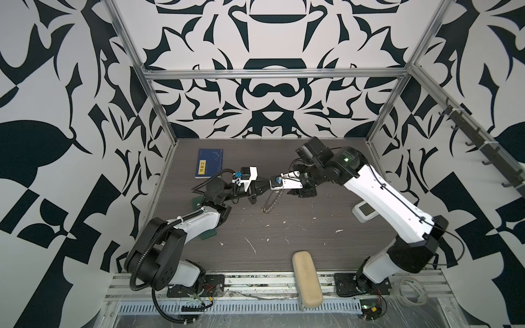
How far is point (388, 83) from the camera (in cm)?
100.8
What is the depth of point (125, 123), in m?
0.852
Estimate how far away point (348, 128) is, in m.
1.225
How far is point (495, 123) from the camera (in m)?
0.606
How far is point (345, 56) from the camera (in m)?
0.911
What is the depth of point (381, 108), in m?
1.116
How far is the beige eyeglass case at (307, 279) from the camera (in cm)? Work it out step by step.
Opposite edges: (296, 281), (318, 277)
Actual size ≈ 8.1 cm
Size in the image = √((318 − 296)² + (281 − 277)²) = 22 px
Focal length ≈ 210 px
Distance from the camera = focal length × actual size / size in the image = 210 × 8.1 / 22 = 77.3 cm
